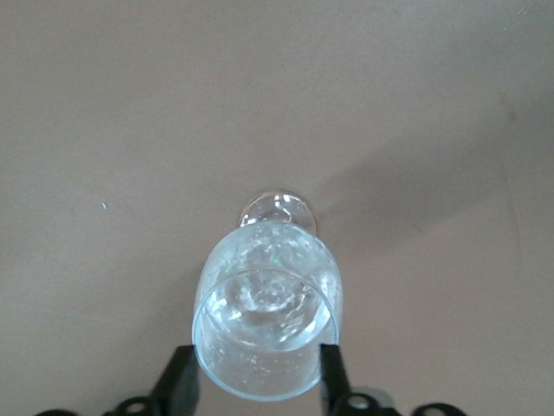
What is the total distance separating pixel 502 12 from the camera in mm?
333

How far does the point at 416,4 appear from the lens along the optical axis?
0.335 meters

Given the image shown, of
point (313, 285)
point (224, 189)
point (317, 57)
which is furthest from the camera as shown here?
point (224, 189)

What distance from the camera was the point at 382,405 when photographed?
0.374ft

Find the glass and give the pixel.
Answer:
(267,298)

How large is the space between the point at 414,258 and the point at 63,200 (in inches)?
12.35

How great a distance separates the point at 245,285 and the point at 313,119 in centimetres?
15.8

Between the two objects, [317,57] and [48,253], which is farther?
[48,253]

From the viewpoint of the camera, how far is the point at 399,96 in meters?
0.348

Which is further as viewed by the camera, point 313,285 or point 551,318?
point 551,318

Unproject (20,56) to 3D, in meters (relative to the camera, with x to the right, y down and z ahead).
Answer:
(-0.212, -0.125, 0.354)

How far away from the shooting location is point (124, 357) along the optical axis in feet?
1.318

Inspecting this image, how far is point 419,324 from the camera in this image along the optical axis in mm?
385

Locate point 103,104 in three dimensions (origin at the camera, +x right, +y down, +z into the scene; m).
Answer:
(-0.145, -0.087, 0.358)

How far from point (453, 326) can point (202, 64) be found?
0.320m

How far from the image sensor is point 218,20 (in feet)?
1.124

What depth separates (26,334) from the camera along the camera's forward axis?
1.315ft

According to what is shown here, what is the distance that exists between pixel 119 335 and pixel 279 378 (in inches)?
10.46
